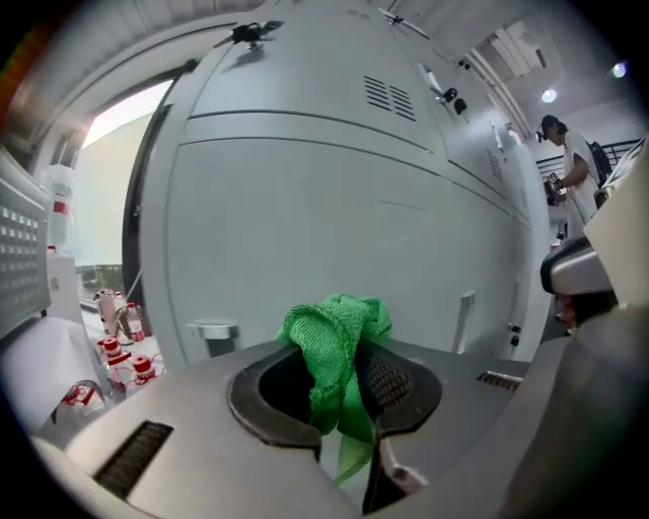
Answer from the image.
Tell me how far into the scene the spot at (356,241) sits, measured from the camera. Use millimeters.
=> Depth: 122 mm.
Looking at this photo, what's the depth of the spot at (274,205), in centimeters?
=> The spot at (274,205) sits about 10.5 cm away.
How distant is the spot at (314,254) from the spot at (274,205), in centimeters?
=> Just about 4.8 cm.
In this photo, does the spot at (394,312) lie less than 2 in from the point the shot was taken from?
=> No.
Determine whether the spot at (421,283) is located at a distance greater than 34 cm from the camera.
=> No.
